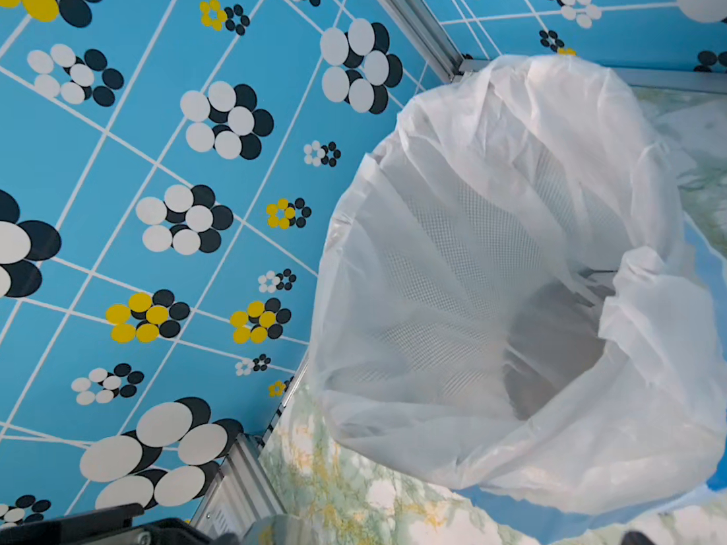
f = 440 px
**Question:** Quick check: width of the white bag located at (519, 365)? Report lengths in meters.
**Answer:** Around 0.216 m.

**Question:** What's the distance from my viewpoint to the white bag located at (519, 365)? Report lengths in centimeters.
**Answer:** Around 46.6 cm.

